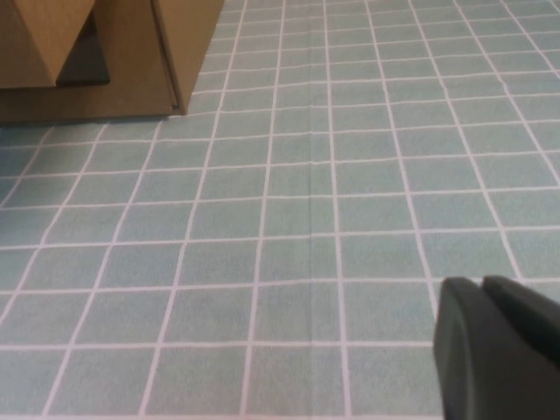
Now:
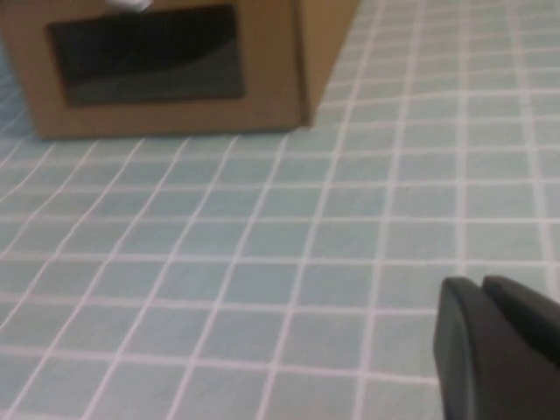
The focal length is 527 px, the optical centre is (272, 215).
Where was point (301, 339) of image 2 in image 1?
[187, 316]
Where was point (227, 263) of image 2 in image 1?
[104, 248]
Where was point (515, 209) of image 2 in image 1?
[379, 183]
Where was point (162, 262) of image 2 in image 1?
[31, 251]
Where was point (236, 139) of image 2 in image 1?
[106, 127]
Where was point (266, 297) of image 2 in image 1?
[148, 279]
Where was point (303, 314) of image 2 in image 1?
[187, 292]
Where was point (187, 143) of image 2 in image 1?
[52, 131]
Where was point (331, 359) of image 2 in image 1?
[217, 331]
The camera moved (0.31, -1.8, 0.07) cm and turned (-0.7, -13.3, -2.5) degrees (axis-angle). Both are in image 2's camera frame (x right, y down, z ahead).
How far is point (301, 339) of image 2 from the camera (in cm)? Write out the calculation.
Same point in image 1: (187, 316)
Lens distortion: small
Without the rotation = (187, 316) rotated by (0.7, 13.3, 2.5) degrees = (306, 307)
Disparity in y = 307 − 339 = -32 px
Pixels from centre = 307 − 215 = 92 px
Depth = (focal length × move down − pixels from centre × move ahead) / disparity = (527 × (-1.8) − 92 × 0.07) / (-32) = (-948.6 − 6.44) / (-32) = -955.04 / (-32) = 29.8 cm
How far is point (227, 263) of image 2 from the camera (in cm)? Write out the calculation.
Same point in image 1: (104, 248)
Lens distortion: small
Without the rotation = (104, 248) rotated by (0.7, 13.3, 2.5) degrees = (231, 236)
Disparity in y = 236 − 263 = -27 px
Pixels from centre = 236 − 215 = 21 px
Depth = (focal length × move down − pixels from centre × move ahead) / disparity = (527 × (-1.8) − 21 × 0.07) / (-27) = (-948.6 − 1.47) / (-27) = -950.07 / (-27) = 35.2 cm
